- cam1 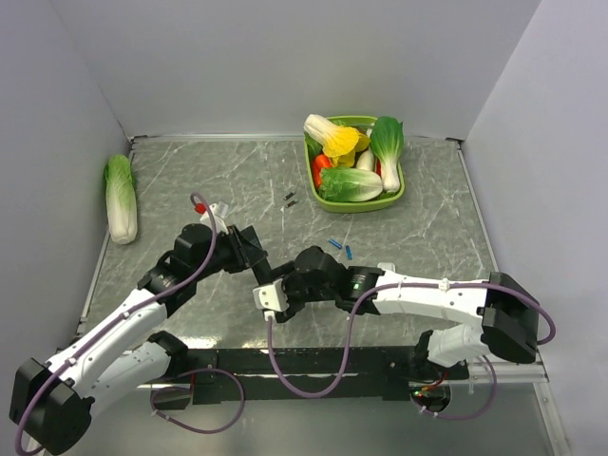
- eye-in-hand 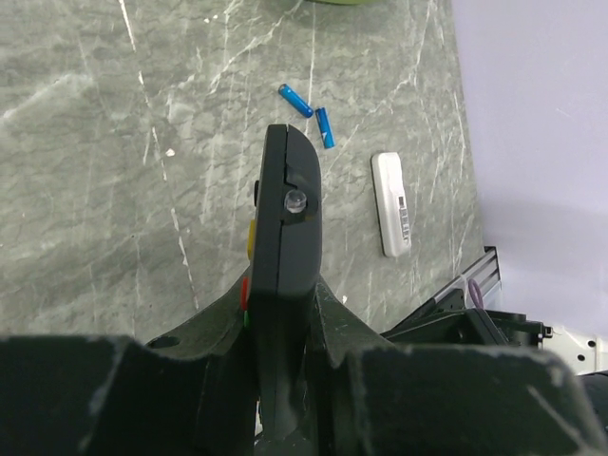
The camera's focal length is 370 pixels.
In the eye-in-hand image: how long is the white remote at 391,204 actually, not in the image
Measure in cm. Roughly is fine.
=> It comes to about 13 cm.
